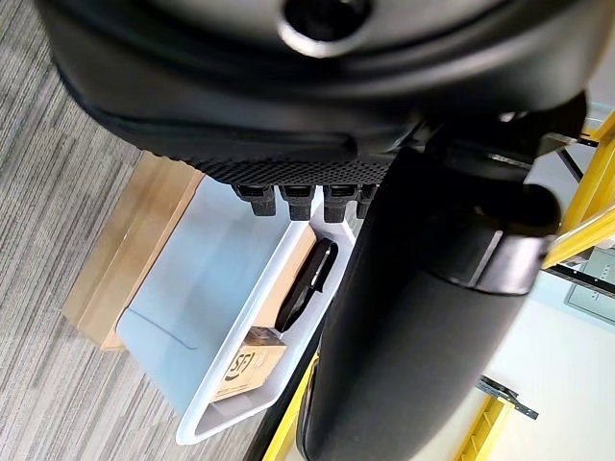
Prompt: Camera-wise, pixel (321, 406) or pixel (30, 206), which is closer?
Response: Pixel (321, 406)

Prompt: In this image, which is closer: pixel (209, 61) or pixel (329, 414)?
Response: Pixel (209, 61)

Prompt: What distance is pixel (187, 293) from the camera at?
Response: 59.4 cm

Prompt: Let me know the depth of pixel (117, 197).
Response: 70.8 cm

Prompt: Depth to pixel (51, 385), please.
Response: 75.3 cm

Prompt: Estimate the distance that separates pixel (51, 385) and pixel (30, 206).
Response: 49.9 cm

